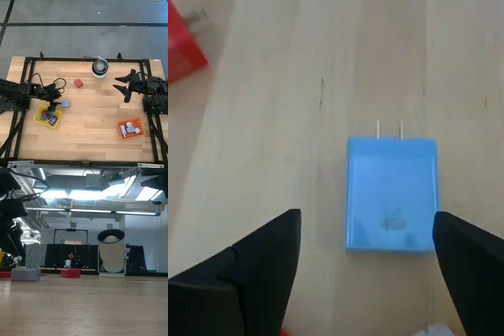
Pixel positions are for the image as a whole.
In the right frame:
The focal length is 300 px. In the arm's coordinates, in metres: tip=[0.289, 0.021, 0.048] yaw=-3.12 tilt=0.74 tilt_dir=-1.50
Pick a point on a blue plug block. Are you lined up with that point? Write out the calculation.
Blue plug block: pixel (392, 194)
Where the gripper would land if it went straight down: (363, 239)
Gap right in the image ≈ 0.014 m
Gap up in the image ≈ 0.021 m
Image right, in the arm's axes = (cos(yaw), sin(yaw)) = (cos(-3.12), sin(-3.12)) = (-1.000, -0.022)
Image up, in the arm's axes = (-sin(yaw), cos(yaw)) = (0.022, -1.000)
Move = gap right × image right + gap up × image up = 0.014 × (-1.000, -0.022) + 0.021 × (0.022, -1.000) = (-0.014, -0.021) m
Target = tip + move = (0.289, 0.021) + (-0.014, -0.021) = (0.275, 0.000) m
Length of the move = √((-0.014)² + (-0.021)²) = 0.025 m
Lined up (within 0.02 m)? 0.025 ≥ 0.02, so no
